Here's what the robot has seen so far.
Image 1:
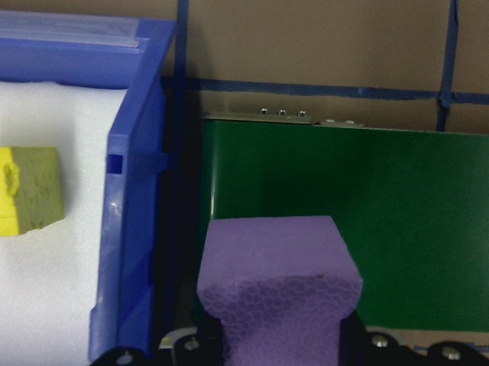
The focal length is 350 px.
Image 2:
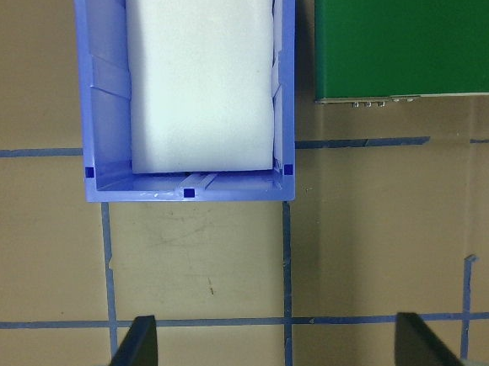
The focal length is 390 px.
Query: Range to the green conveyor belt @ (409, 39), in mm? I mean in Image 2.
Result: about 413 mm
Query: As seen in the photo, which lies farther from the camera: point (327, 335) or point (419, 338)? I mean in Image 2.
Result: point (327, 335)
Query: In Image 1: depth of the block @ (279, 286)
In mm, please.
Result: about 131 mm
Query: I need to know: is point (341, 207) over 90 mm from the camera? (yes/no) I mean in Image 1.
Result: yes
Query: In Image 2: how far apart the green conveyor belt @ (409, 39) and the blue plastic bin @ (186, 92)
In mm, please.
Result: about 253 mm
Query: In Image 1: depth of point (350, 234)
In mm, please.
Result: about 236 mm
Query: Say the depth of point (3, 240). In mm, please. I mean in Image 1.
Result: about 275 mm
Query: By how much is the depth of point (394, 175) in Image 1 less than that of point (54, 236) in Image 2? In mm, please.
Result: 290 mm
